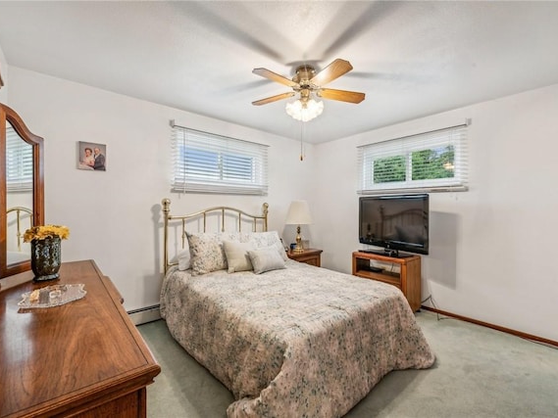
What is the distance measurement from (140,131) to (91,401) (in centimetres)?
279

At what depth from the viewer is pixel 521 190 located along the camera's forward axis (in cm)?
261

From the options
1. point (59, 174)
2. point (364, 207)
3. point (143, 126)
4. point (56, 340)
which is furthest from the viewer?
point (364, 207)

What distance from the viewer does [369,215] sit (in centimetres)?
358

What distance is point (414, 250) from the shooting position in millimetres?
3055

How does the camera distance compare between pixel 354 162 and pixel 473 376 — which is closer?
pixel 473 376

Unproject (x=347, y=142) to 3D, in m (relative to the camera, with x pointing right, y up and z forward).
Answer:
(1.07, 1.03, 4.16)

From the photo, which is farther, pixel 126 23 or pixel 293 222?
pixel 293 222

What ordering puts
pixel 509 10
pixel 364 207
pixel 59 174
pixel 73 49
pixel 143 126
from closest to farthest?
1. pixel 509 10
2. pixel 73 49
3. pixel 59 174
4. pixel 143 126
5. pixel 364 207

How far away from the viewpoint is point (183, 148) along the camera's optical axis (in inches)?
127

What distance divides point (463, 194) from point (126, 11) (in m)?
3.43

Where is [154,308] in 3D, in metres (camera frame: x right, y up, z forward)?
(-1.36, -1.09, 2.98)

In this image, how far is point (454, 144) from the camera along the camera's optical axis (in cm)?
308

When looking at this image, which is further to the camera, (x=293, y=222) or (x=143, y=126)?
(x=293, y=222)

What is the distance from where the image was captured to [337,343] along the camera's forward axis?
1.63 meters

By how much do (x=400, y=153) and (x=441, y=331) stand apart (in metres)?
2.16

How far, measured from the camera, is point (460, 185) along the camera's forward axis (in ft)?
9.85

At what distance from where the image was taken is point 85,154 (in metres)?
2.58

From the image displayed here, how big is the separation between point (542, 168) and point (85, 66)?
4143 millimetres

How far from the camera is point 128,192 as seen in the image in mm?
2833

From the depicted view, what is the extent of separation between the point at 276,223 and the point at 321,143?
5.28ft

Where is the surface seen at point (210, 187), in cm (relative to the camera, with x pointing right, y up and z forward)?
(-85, 27, 339)

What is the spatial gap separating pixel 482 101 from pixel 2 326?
397 cm
